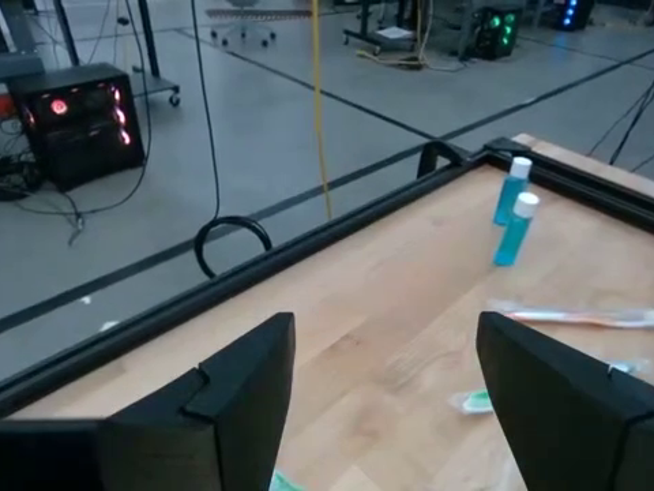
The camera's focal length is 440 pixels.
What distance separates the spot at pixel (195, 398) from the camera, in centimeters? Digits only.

6.4

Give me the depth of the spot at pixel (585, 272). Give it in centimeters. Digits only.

52.2

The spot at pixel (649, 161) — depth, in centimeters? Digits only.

281.4

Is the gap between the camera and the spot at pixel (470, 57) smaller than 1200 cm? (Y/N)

Y.

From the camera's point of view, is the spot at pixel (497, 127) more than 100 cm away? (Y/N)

Y.

